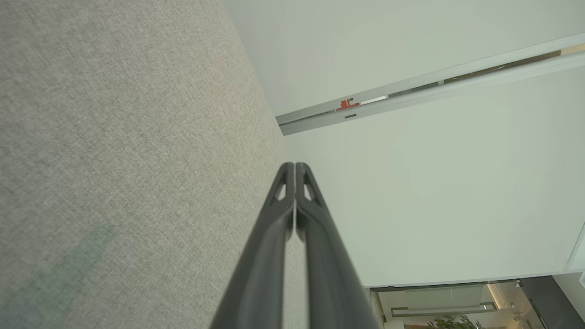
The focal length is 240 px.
What's the depth to the spot at pixel [479, 151] (mm)? No need to be exact. Answer in JSON. -> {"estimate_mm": 738}
What's the depth to the spot at pixel [36, 96] (mm)? No need to be exact. Answer in JSON. -> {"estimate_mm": 110}
What's the depth to the spot at pixel [453, 62] (mm)? No need to be exact. Answer in JSON. -> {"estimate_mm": 602}
